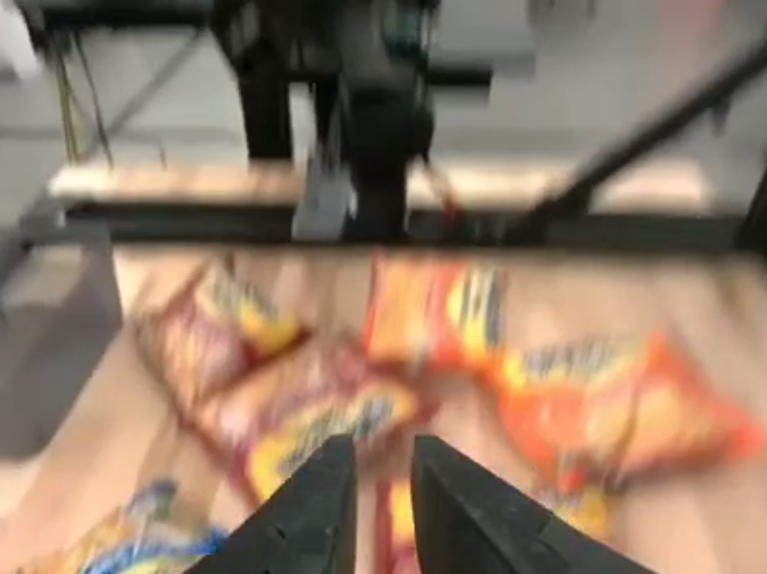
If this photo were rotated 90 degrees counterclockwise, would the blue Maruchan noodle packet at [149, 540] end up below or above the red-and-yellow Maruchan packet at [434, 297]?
below
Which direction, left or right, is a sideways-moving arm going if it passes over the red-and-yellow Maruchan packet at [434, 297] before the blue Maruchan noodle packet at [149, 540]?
left
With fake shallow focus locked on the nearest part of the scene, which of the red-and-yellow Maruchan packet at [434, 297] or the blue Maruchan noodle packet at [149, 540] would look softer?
the red-and-yellow Maruchan packet
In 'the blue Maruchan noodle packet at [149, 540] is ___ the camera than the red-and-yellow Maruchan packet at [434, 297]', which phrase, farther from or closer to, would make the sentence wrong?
farther from
